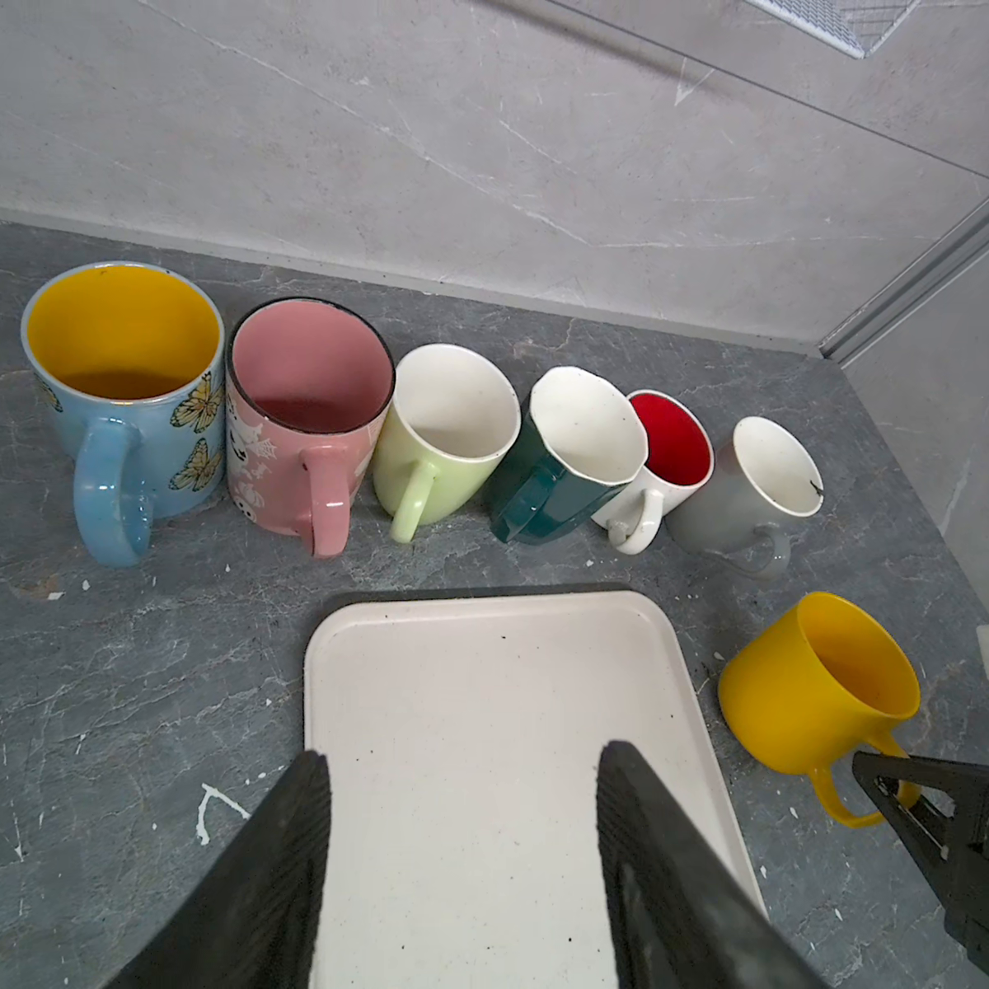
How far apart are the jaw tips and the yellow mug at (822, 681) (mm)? ~328 mm.
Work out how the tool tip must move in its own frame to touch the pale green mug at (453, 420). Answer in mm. 5 mm left, 54 mm down and 290 mm forward.
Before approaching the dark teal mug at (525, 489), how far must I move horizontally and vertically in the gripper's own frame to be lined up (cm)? 4.1 cm right and 8.3 cm down.
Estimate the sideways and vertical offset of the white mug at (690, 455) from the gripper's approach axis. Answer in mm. 183 mm right and 102 mm down.
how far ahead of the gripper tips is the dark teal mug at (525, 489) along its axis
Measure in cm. ~25.1 cm.
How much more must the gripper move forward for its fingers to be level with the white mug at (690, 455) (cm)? ~33.7 cm.
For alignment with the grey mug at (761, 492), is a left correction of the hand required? No.
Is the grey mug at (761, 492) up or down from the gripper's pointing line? Down.
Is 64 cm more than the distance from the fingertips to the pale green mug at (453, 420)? Yes.
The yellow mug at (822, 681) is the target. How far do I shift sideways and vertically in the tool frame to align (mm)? 216 mm right and 169 mm down.
